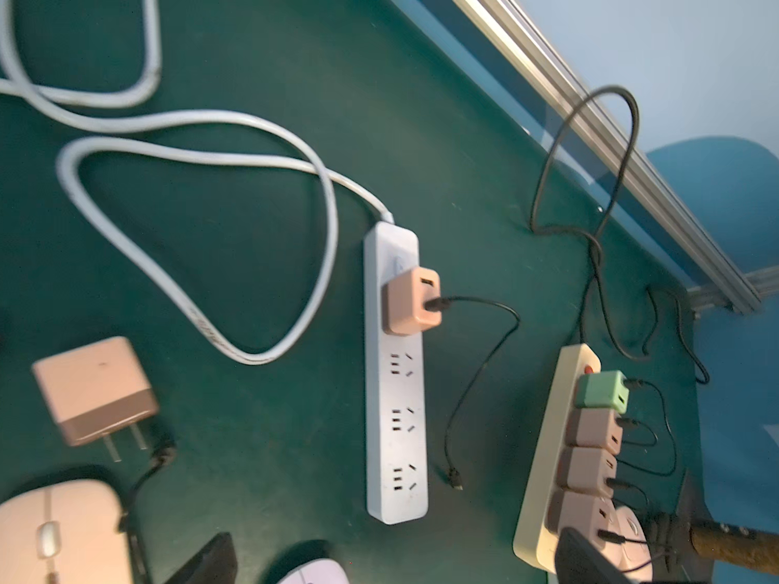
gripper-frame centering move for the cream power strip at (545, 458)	Right by 163 mm / down by 191 mm
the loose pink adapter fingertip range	182 mm
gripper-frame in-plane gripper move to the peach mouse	Left by 166 mm / down by 70 mm
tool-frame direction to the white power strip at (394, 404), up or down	Down
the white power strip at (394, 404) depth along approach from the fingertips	161 mm
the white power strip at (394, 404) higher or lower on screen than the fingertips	Higher
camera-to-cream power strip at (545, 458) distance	378 mm
